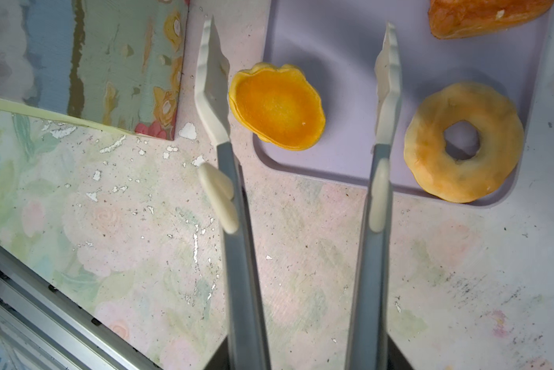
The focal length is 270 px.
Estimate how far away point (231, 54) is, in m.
0.295
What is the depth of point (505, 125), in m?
0.242
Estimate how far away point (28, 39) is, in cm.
15.5
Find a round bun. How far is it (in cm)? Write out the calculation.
Pixel: (459, 181)
Edge pixels: (413, 117), (514, 167)
Size in the image = √((514 − 413)² + (167 − 117)²) = 113 px
True size ≈ 10.0 cm
Distance = focal length × true size ÷ size in the image = 270 × 10.0 ÷ 113 = 23.9 cm
